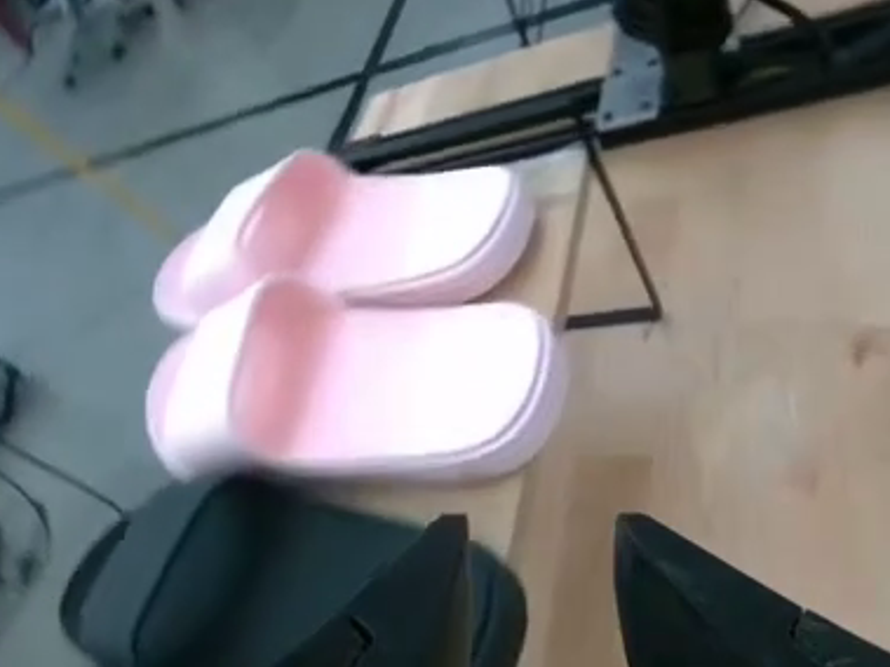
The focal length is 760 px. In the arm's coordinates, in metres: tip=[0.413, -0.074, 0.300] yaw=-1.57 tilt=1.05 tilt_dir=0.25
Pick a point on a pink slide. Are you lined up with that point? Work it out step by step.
Pink slide: pixel (313, 388)
Spot straight below the gripper: below the image
Offset right in the image ≈ -0.150 m
Offset up in the image ≈ 0.174 m
Image right, in the arm's axes = (cos(yaw), sin(yaw)) = (cos(-1.57), sin(-1.57)) = (0.001, -1.000)
Image up, in the arm's axes = (-sin(yaw), cos(yaw)) = (1.000, 0.001)
Move = offset right * image right + offset up * image up = -0.150 * (0.001, -1.000) + 0.174 * (1.000, 0.001) = (0.174, 0.150) m
New position = tip + move = (0.413, -0.074) + (0.174, 0.150) = (0.587, 0.076) m
Length of the move = sqrt(0.174^2 + 0.150^2) = 0.230 m
Lined up (within 0.02 m)? 0.230 >= 0.02, so no
